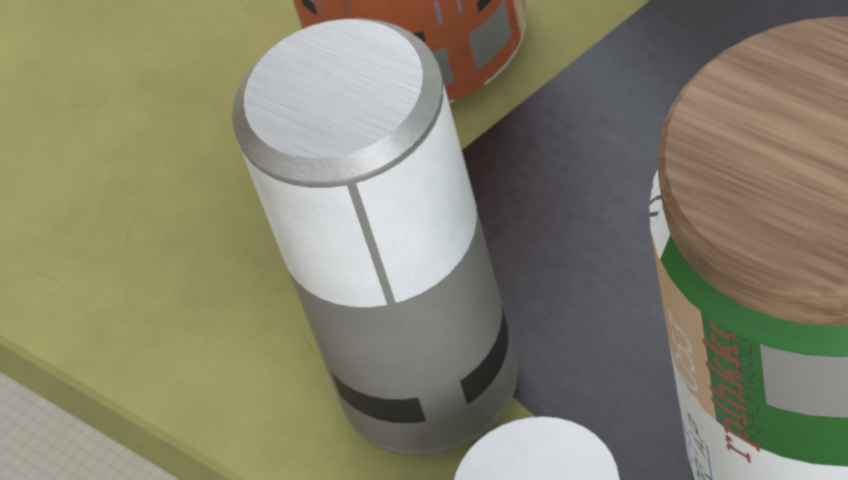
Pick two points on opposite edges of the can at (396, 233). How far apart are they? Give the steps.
Real size ≈ 5.2 cm
Edges: (285, 263), (477, 212)
Apparent size = √((477 − 285)² + (263 − 212)²) = 199 px
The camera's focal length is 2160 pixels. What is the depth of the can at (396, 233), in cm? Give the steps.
Distance from the camera = focal length × real size / apparent size = 2160 × 5.2 / 199 = 56.4 cm
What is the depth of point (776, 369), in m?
0.48
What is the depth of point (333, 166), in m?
0.52
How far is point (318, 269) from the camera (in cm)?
55.0
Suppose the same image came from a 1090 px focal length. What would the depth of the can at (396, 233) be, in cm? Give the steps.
Distance from the camera = focal length × real size / apparent size = 1090 × 5.2 / 199 = 28.5 cm
